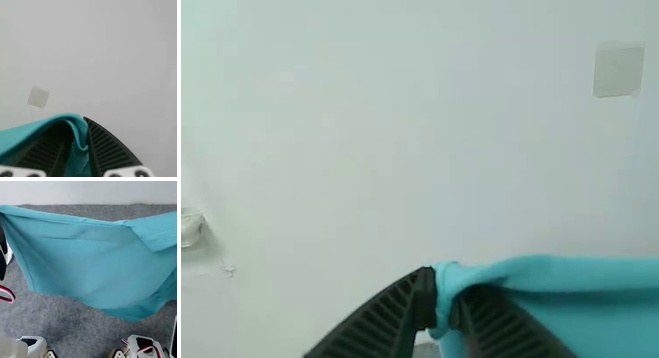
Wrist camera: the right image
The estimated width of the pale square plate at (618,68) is 5.9 centimetres.
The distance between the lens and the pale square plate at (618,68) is 48.0 centimetres.
